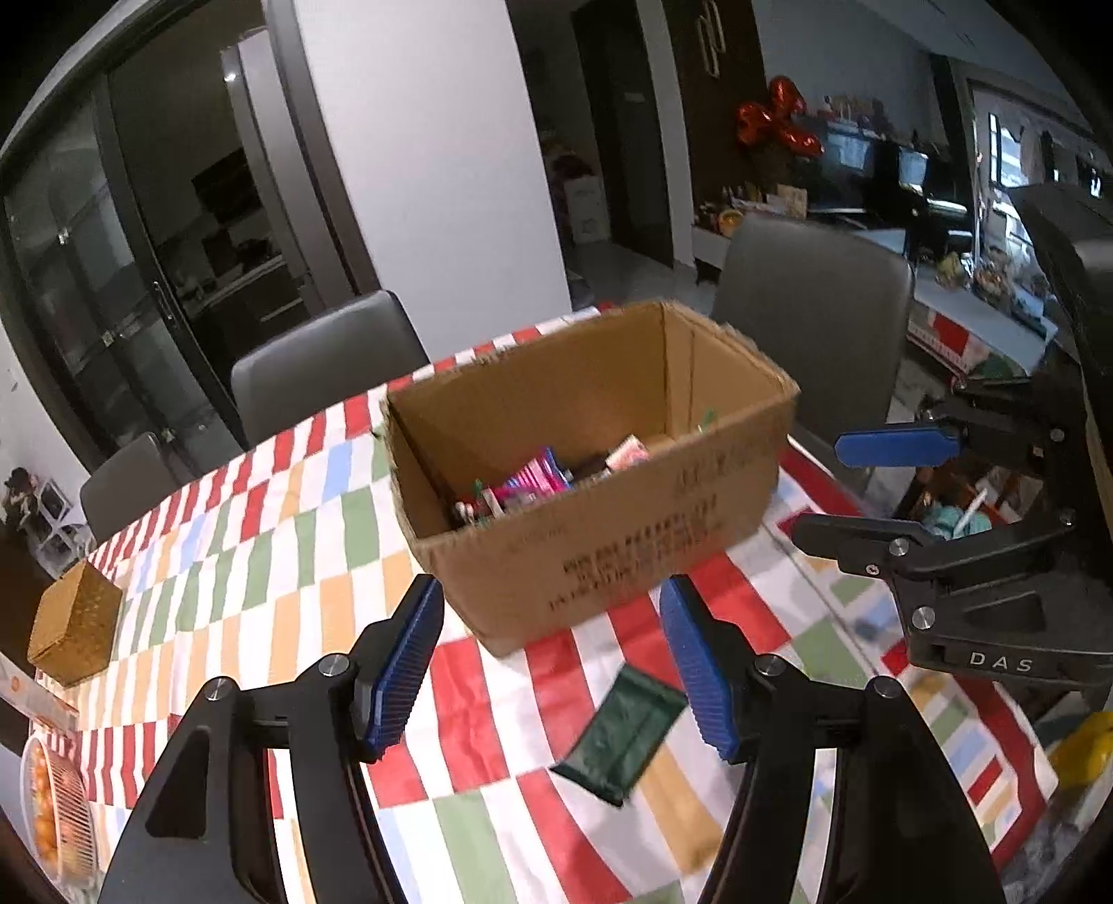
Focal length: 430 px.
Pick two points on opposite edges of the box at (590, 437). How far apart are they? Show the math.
Real size: about 19.2 cm
Endpoints: (546, 335), (654, 586)
Apparent size = sqrt((654 - 546)^2 + (586 - 335)^2) = 273 px
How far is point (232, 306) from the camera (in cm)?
237.2
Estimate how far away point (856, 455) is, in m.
0.148
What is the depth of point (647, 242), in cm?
271.7
